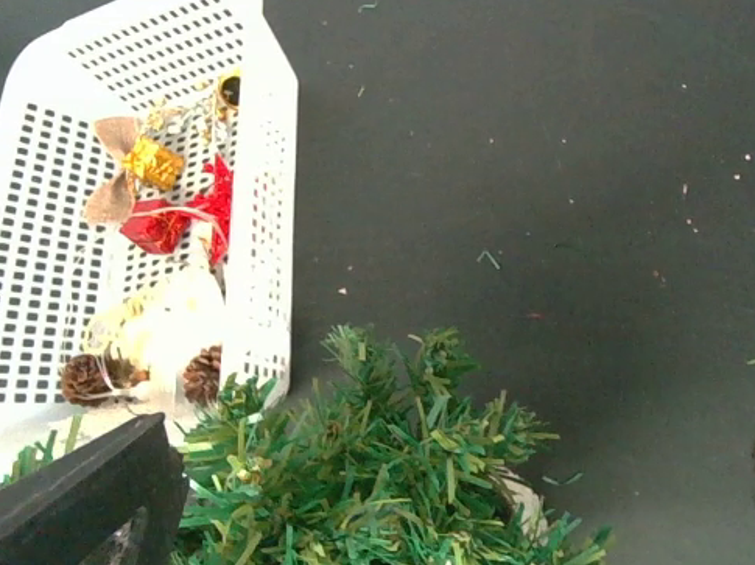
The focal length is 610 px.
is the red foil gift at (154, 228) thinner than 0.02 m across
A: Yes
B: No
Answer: B
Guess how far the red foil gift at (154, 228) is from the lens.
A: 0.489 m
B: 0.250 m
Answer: A
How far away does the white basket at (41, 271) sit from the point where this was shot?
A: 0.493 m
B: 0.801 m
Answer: A
